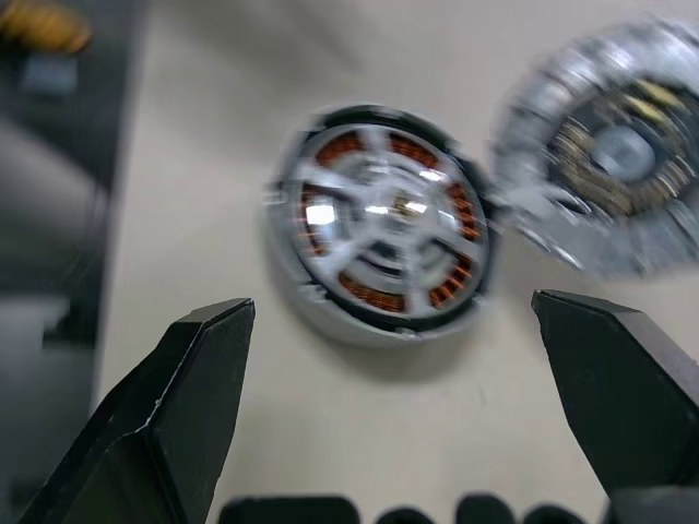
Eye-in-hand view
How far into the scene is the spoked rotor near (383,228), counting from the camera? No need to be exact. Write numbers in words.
sixteen centimetres
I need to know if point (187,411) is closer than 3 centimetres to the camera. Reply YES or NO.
NO
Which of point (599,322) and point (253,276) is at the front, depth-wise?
point (599,322)
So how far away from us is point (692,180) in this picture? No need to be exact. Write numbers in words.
fourteen centimetres
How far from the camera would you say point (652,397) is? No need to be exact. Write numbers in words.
six centimetres
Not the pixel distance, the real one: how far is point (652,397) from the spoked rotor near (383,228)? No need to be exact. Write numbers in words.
eleven centimetres
